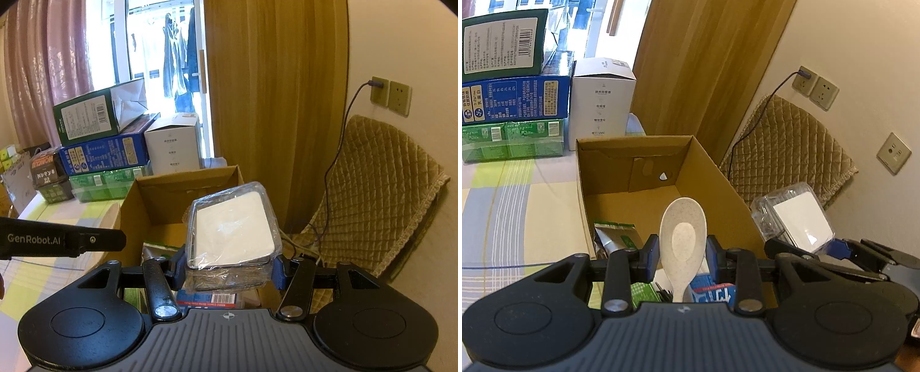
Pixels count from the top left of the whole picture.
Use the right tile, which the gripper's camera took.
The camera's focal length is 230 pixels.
measured depth of the silver-green packet at (617, 237) (mm) = 323
viewer distance to the blue-white carton at (713, 290) (mm) = 250
the speckled cream spoon at (683, 237) z-depth (mm) = 157
camera depth of the striped tablecloth at (503, 209) (mm) = 310
the speckled cream spoon at (683, 237) → the green pack at (643, 292) length (mm) = 103
the spot at pixel (571, 3) range from camera (mm) = 1269
